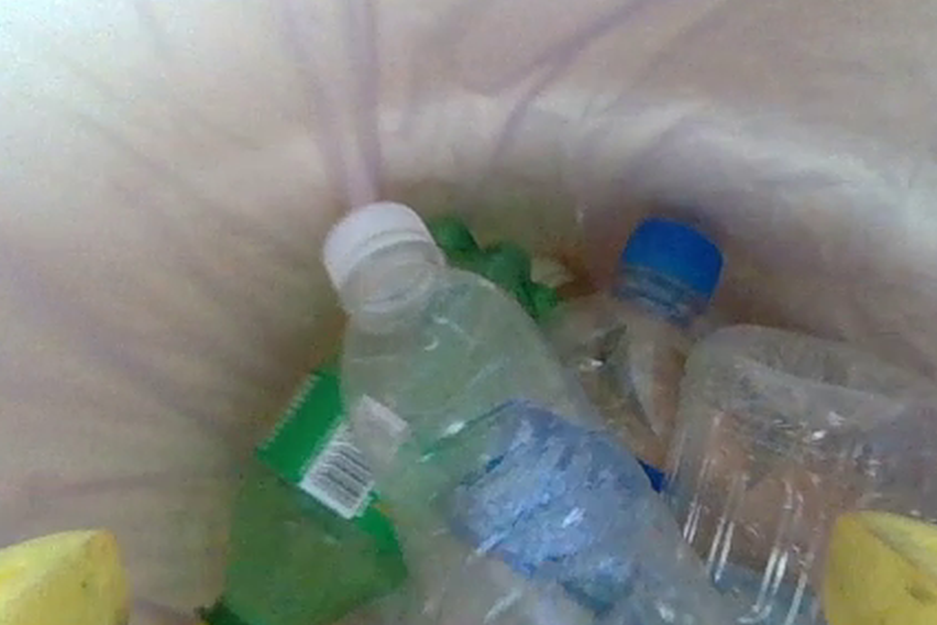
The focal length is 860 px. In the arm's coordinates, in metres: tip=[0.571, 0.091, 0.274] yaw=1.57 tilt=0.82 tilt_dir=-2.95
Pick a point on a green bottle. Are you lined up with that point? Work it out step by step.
Green bottle: pixel (315, 551)
Going straight down, the gripper lands at: (574, 556)
Error right in the picture ≈ -0.077 m
Error up in the picture ≈ 0.003 m
Picture right, in the arm's axes = (cos(yaw), sin(yaw)) = (cos(1.57), sin(1.57)) = (0.001, 1.000)
Picture up, in the arm's axes = (-sin(yaw), cos(yaw)) = (-1.000, 0.001)
Move = error right × picture right + error up × picture up = -0.077 × (0.001, 1.000) + 0.003 × (-1.000, 0.001) = (-0.003, -0.077) m
Goal = tip + move = (0.571, 0.091) + (-0.003, -0.077) = (0.568, 0.014) m
Length of the move = √((-0.003)² + (-0.077)²) = 0.077 m
Lined up (within 0.02 m)? 0.077 ≥ 0.02, so no
